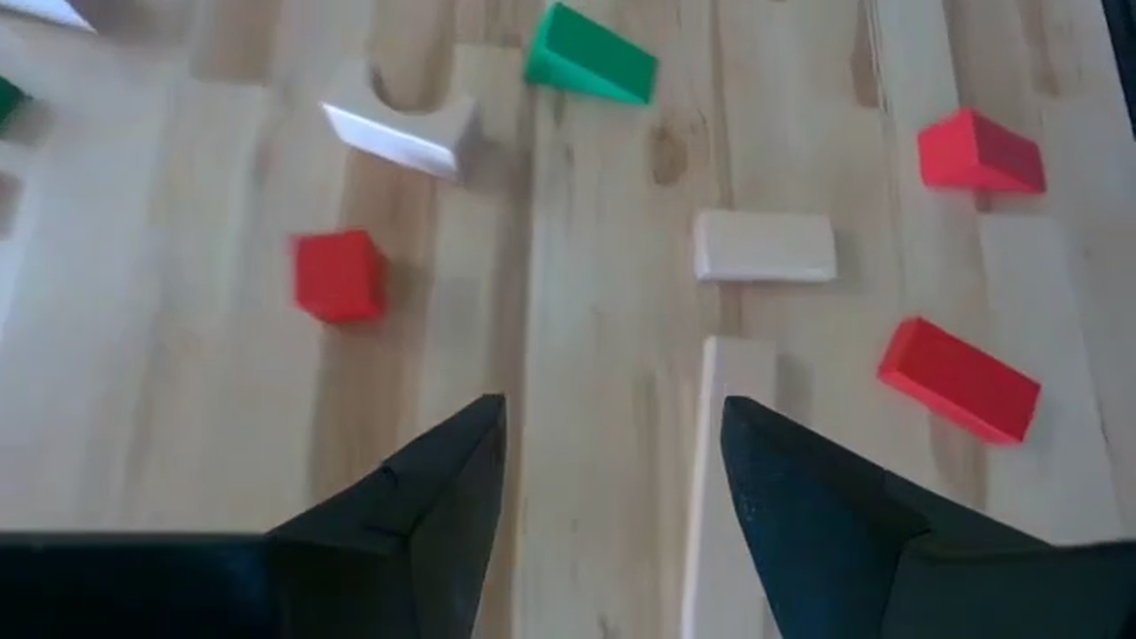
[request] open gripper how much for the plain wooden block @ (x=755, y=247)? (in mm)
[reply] 30 millimeters
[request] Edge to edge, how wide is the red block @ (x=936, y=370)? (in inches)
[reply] 1.3 inches
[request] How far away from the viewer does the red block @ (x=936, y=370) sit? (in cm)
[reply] 24.7 centimeters
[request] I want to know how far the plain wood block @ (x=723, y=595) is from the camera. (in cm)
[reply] 23.3 centimeters
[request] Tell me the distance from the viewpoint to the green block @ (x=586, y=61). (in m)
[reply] 0.274 meters
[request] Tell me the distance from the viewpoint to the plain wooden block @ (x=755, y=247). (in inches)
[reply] 10.1 inches
